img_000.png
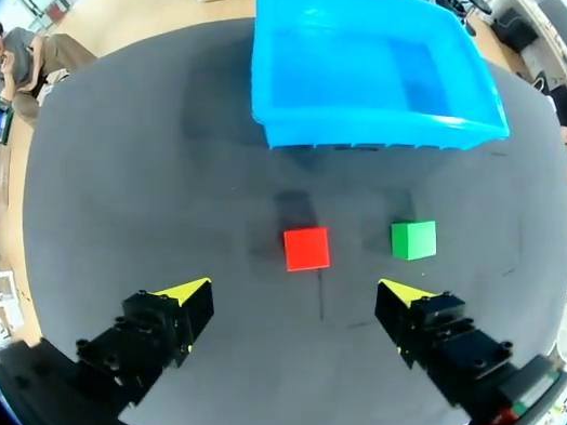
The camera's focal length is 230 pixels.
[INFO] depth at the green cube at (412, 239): 6.2 inches
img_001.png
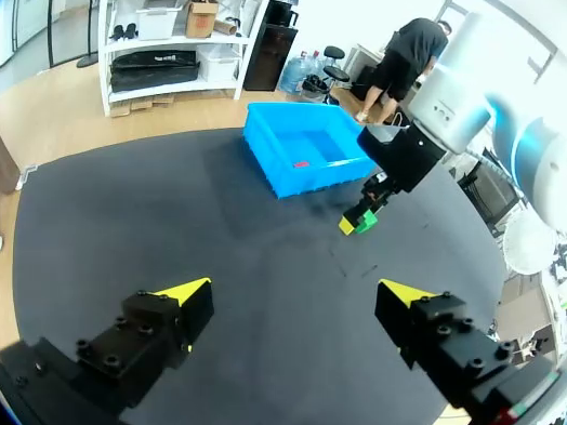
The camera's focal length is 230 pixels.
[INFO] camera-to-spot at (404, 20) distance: 73.8 inches
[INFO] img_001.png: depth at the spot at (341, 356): 9.6 inches
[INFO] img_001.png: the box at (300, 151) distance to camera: 17.0 inches
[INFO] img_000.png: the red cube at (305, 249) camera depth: 6.3 inches
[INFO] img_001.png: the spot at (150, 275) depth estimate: 9.1 inches
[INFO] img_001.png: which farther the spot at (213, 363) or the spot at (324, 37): The spot at (324, 37)
